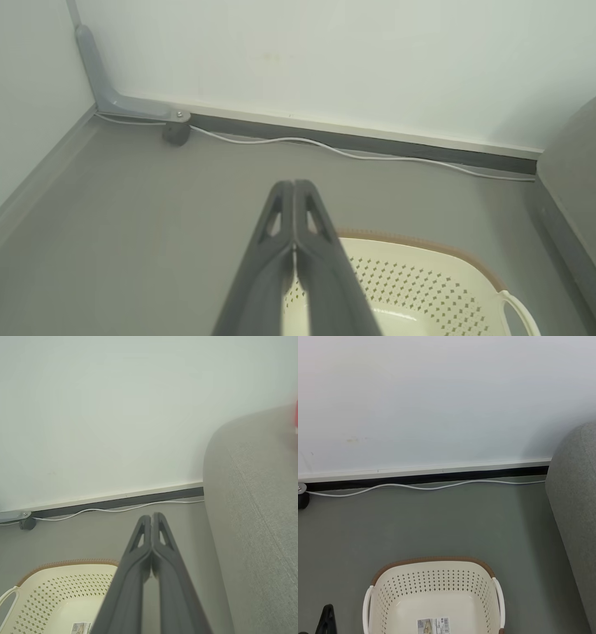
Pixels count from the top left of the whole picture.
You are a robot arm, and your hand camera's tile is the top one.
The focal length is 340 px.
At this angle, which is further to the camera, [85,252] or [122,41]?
[122,41]

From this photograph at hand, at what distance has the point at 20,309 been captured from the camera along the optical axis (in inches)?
20.12

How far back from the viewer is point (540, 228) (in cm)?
73.0

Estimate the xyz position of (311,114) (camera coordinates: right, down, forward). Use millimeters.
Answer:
(34, -130, 814)

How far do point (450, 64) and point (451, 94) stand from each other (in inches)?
2.90

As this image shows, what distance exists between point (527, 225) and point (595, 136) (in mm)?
252

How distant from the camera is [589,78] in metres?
0.683

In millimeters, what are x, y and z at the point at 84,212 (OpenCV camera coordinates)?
(-408, 84, 653)

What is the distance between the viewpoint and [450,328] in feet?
1.658

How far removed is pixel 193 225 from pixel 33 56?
1.325 ft

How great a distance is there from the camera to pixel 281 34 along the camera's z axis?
0.686 m

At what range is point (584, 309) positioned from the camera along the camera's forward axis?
0.589m

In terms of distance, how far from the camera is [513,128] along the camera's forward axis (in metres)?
0.788

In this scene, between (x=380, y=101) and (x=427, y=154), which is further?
(x=427, y=154)

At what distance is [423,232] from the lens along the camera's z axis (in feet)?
2.251

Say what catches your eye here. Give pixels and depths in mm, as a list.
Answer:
- basket (433,311): 527 mm

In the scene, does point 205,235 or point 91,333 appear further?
point 205,235

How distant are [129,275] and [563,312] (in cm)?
75.0
